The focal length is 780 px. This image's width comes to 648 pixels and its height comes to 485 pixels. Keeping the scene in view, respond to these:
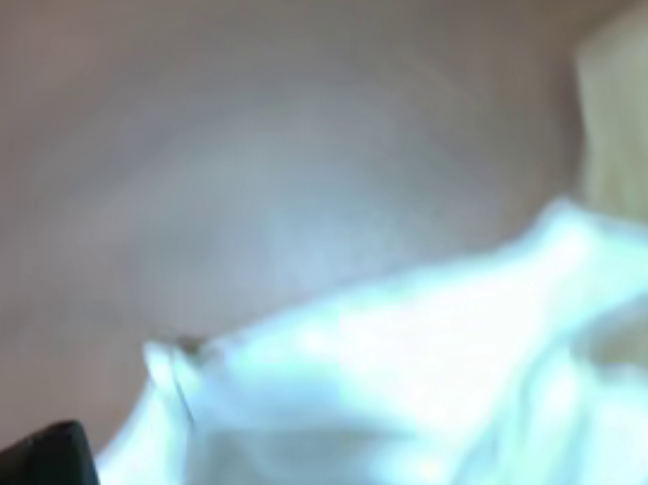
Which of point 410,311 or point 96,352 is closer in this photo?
point 410,311

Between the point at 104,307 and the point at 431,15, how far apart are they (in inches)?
7.75

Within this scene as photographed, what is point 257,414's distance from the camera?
0.996 ft

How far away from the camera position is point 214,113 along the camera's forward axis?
0.320m

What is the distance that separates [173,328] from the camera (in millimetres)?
336

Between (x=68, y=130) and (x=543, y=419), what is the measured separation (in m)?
0.254

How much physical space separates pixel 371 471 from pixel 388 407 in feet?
0.077

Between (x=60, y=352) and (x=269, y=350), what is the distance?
0.124 m

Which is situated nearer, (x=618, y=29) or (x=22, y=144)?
(x=618, y=29)

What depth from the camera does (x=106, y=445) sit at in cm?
36.3

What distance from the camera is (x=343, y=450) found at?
11.09 inches

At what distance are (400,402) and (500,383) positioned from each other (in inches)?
1.52

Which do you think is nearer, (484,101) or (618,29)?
(618,29)

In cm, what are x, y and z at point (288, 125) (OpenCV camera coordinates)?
(-1.2, -4.4, 29.6)

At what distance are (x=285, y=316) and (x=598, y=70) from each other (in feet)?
0.479

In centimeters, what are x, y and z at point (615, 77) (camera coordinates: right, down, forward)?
(8.6, -4.9, 21.6)

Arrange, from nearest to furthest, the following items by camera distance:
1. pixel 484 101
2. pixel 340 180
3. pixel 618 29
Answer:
pixel 618 29
pixel 484 101
pixel 340 180

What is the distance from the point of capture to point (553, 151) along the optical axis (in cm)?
22.9

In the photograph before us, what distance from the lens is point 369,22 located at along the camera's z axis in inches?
10.70

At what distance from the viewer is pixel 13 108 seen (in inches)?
15.91

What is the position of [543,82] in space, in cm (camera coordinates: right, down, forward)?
(6.8, -4.9, 23.1)

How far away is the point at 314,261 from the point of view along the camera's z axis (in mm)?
290

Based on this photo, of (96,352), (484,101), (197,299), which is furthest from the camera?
(96,352)
